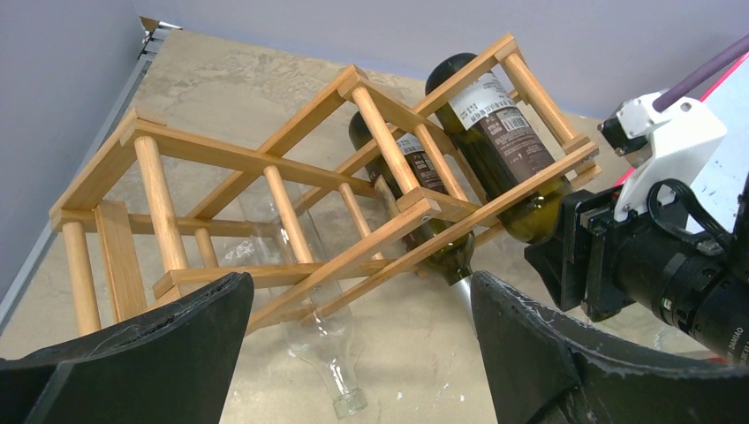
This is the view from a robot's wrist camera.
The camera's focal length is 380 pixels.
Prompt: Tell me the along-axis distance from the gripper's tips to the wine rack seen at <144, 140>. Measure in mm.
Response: 111 millimetres along the approach axis.

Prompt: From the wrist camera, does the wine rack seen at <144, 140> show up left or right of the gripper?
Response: Looks like left.

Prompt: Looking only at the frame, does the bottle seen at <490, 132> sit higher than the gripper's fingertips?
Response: Yes.

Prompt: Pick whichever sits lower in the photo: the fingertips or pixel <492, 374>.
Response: Pixel <492, 374> is lower in the photo.

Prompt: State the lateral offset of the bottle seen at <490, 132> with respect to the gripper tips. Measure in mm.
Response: Looks like 113 millimetres right.

